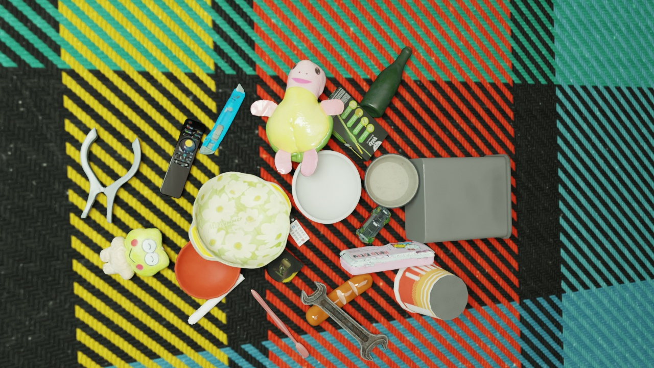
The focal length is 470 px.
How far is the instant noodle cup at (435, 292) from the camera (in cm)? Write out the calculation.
Edge pixels: (393, 291), (467, 292)
Real span across the view ≈ 16.1 cm
Span in the image = sqrt((467 - 393)^2 + (292 - 291)^2) = 74 px
Distance = focal length * real span / span in the image = 470 * 16.1 / 74 = 102.3 cm
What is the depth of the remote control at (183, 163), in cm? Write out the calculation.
Edge pixels: (196, 120), (169, 196)
Real span across the view ≈ 15.2 cm
Span in the image = sqrt((196 - 169)^2 + (196 - 120)^2) = 81 px
Distance = focal length * real span / span in the image = 470 * 15.2 / 81 = 88.2 cm
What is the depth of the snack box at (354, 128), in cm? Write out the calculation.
Edge pixels: (329, 97), (378, 147)
Real span across the view ≈ 15.1 cm
Span in the image = sqrt((378 - 329)^2 + (147 - 97)^2) = 70 px
Distance = focal length * real span / span in the image = 470 * 15.1 / 70 = 101.4 cm
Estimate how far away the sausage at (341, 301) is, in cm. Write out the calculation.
Edge pixels: (307, 321), (370, 275)
Real span across the view ≈ 16.4 cm
Span in the image = sqrt((370 - 307)^2 + (321 - 275)^2) = 78 px
Distance = focal length * real span / span in the image = 470 * 16.4 / 78 = 98.8 cm
